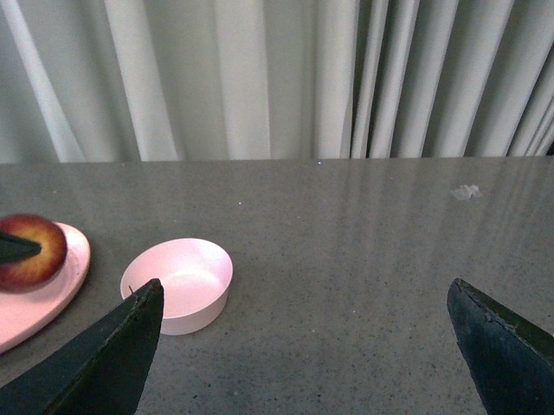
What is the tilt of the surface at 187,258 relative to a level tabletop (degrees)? ~72 deg
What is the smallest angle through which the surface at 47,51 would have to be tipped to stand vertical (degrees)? ~5 deg
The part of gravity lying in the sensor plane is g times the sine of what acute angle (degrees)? ~58 deg
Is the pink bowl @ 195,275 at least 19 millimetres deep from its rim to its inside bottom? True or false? true
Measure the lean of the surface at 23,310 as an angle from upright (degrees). ~88 deg
